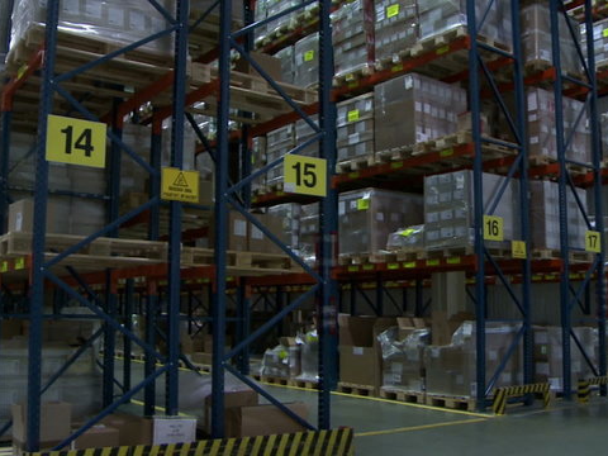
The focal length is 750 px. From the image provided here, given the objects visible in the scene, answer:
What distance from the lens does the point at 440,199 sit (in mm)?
8292

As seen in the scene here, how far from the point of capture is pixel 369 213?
9.08 meters

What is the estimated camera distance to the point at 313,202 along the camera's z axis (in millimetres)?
11768

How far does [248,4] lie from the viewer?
662 cm

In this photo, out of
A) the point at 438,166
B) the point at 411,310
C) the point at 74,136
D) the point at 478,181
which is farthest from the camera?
the point at 411,310

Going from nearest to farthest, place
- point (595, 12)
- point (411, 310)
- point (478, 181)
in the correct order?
1. point (478, 181)
2. point (595, 12)
3. point (411, 310)

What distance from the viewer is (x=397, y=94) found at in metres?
8.92

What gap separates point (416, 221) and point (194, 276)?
4.60 meters

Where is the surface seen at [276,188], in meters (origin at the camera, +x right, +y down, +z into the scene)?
(-0.42, -0.62, 11.59)

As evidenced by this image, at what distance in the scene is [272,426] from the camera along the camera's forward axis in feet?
16.9

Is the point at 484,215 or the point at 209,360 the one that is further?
the point at 209,360

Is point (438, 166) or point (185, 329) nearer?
point (438, 166)

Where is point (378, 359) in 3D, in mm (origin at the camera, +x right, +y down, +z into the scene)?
(883, 1565, 8930)

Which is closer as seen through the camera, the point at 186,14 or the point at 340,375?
the point at 186,14

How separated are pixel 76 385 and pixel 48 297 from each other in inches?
213

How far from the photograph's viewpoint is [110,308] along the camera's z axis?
6.30 meters

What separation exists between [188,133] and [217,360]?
7.31 feet

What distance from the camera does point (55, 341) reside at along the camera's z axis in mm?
6684

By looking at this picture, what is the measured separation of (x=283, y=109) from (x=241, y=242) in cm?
130

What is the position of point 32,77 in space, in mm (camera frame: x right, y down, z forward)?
(-2071, -1144, 5623)

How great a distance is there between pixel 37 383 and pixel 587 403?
629 cm

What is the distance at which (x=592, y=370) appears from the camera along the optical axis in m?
9.17

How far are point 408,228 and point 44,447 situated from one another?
521 cm
